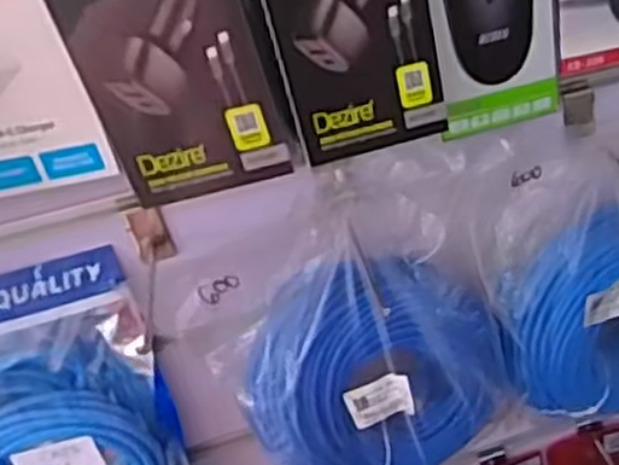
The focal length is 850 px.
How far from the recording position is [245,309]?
58.6cm

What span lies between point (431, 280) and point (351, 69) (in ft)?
0.512

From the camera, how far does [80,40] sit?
1.427ft

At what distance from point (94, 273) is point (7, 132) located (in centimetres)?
12.3

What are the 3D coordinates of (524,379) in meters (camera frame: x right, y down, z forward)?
(0.150, 0.104, 0.582)

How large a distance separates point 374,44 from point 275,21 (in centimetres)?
5.0

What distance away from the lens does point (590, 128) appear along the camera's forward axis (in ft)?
1.872

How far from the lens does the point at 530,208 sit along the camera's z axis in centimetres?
55.7

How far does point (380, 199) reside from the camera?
1.791 ft

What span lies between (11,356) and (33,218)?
8.9 cm

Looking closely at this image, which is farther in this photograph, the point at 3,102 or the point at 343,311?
the point at 343,311

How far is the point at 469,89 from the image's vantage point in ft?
1.641

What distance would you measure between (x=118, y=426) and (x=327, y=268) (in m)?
0.184

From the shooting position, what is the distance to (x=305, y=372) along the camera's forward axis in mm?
574

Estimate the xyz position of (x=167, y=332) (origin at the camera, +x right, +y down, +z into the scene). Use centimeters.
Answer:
(-8.6, 6.6, 58.7)

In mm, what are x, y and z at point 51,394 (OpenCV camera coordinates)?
(-158, 106, 602)

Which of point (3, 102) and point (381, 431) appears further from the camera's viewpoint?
point (381, 431)

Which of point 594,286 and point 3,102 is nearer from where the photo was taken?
point 3,102

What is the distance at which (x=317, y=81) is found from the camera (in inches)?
17.94

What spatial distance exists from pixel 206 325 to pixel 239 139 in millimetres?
167

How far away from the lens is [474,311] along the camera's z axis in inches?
21.73
